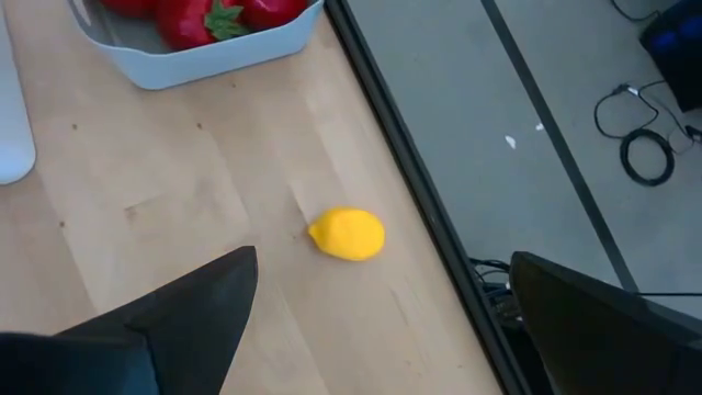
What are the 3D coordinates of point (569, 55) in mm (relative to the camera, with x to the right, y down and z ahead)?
(1019, -679, 1662)

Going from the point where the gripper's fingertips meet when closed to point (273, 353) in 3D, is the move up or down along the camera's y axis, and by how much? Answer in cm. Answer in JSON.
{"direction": "down", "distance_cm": 11.8}

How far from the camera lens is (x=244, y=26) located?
1.037 feet

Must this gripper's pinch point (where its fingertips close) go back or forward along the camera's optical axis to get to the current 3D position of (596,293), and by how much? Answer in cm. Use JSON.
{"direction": "back", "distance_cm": 3.2}

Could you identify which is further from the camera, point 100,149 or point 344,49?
point 344,49

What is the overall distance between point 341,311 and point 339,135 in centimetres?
17.3

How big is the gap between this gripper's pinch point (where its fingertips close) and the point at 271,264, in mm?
237

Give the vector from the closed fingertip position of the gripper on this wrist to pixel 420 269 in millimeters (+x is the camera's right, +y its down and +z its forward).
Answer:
(58, 53, 254)

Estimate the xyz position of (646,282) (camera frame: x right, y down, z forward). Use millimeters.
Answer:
(1292, 366, 1553)

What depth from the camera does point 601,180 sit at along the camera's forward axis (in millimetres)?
1584

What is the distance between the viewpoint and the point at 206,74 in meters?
0.333

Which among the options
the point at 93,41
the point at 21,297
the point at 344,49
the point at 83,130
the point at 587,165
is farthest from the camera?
the point at 587,165

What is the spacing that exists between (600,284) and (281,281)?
0.918 ft

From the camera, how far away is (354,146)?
0.368 meters

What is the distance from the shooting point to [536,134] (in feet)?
5.016

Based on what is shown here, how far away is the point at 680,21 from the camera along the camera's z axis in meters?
1.677

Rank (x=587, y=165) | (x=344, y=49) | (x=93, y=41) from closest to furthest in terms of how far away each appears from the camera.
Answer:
1. (x=93, y=41)
2. (x=344, y=49)
3. (x=587, y=165)

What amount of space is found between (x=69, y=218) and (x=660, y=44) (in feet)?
7.953

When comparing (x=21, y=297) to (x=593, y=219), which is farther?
(x=593, y=219)

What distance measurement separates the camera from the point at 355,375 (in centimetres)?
32.9

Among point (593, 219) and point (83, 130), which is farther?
point (593, 219)

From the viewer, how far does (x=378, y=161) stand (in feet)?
1.222

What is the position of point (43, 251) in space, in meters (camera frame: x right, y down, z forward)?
(-0.249, 0.042, 0.282)

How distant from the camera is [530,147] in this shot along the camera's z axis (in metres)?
1.508

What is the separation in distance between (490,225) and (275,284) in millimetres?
1227

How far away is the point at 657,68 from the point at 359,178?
2.215m

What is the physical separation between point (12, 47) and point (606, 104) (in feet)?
6.713
